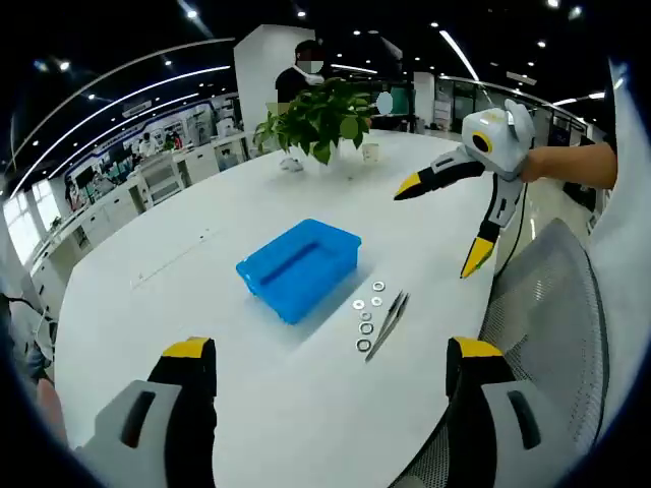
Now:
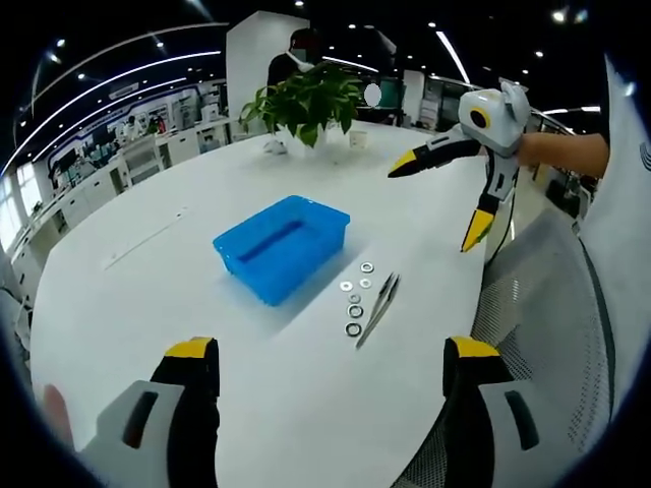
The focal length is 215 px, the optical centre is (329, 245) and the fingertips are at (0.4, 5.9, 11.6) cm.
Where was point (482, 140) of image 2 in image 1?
[486, 163]
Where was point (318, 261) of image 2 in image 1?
[334, 281]
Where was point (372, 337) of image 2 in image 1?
[381, 352]
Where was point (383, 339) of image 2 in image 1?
[391, 353]
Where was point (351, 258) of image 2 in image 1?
[364, 278]
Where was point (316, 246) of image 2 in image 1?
[331, 267]
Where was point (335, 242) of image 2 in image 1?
[348, 263]
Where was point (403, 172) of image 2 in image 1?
[408, 194]
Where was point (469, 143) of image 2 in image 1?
[473, 165]
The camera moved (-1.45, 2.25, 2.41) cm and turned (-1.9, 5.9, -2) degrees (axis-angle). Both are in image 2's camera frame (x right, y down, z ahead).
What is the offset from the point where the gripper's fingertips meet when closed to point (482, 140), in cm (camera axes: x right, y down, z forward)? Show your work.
Match in image 1: (486, 163)
Lens distortion: too large to triangulate
Depth: about 18.4 cm
Right of the camera: about 18.1 cm
Down from the camera: about -12.3 cm
From the fingertips = (right, down, depth) - fingertips = (18.1, -12.3, 18.4) - (0.4, 5.9, 11.6) = (17.7, -18.2, 6.8) cm
If I closed now, would that point be between the fingertips? no
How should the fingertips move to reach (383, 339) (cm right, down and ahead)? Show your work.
Match in image 1: (391, 353)
Lens distortion: too large to triangulate
Depth: about 21.9 cm
Right of the camera: about 6.1 cm
Down from the camera: about 10.5 cm
From the fingertips = (right, down, depth) - fingertips = (6.1, 10.5, 21.9) - (0.4, 5.9, 11.6) = (5.7, 4.6, 10.3) cm
If I closed now, would that point be between the fingertips? no
